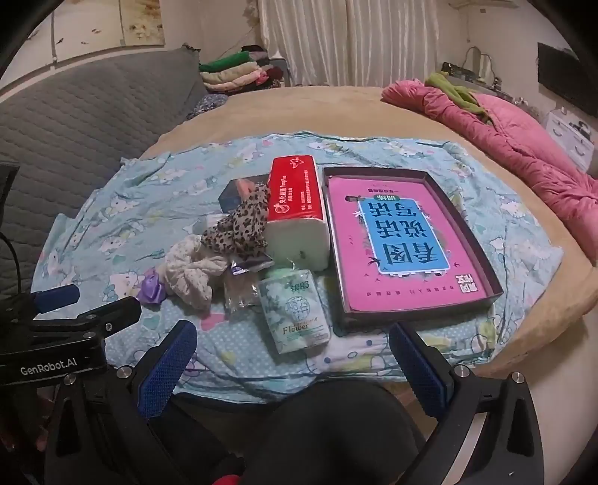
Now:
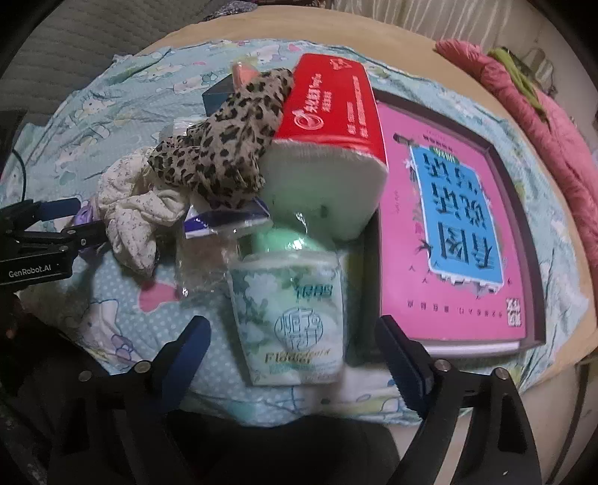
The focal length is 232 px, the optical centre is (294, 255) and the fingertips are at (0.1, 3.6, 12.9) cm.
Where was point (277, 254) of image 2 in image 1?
[279, 274]
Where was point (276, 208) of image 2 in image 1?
[276, 257]
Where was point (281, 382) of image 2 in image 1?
[296, 347]
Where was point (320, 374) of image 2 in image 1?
[316, 335]
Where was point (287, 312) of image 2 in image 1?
[289, 300]
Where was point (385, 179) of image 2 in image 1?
[325, 228]
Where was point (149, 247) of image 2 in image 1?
[208, 288]
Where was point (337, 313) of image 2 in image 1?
[314, 295]
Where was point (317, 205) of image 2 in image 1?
[297, 251]
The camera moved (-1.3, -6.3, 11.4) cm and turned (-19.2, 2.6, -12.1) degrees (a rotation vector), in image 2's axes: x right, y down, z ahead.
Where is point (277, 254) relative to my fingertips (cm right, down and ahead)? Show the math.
Same point in image 1: (279, 274)
Lens distortion: small
Corrected for the turn = (279, 274) rotated by (19.2, -2.6, 12.1) degrees = (272, 190)
Shift in y = 190 - 254 = -64 px
Pixels from centre = 190 - 255 = -65 px
Depth = (focal length * move down - pixels from centre * move ahead) / shift = (232 * (-6.3) - (-65) * 11.4) / (-64) = (-1461.6 - (-741)) / (-64) = -720.6 / (-64) = 11.3 cm
Right of the camera = (x - centre x) * depth / focal length = (277 - 294) * 11.3 / 232 = -0.8 cm
Down from the camera = (y - centre y) * depth / focal length = (254 - 255) * 11.3 / 232 = 0.0 cm
Offset = (right, down, depth) - fingertips = (-0.8, 0.0, 11.3) - (0.1, 3.6, 12.9) = (-0.9, -3.6, -1.6) cm
Between the fingers? no
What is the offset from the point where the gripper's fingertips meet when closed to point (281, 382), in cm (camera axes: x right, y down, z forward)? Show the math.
Same point in image 1: (296, 347)
Lens distortion: significant, but it mostly cancels in the depth
Corrected for the turn = (296, 347) rotated by (19.2, -2.6, 12.1) degrees = (276, 263)
Shift in y = 263 - 382 = -119 px
Pixels from centre = 263 - 255 = 8 px
Depth = (focal length * move down - pixels from centre * move ahead) / shift = (232 * (-6.3) - 8 * 11.4) / (-119) = (-1461.6 - 91.2) / (-119) = -1552.8 / (-119) = 13.0 cm
Right of the camera ≈ -0.8 cm
Down from the camera ≈ 8.0 cm
Offset = (right, down, depth) - fingertips = (-0.8, 8.0, 13.0) - (0.1, 3.6, 12.9) = (-0.9, 4.4, 0.1) cm
Between the fingers? no
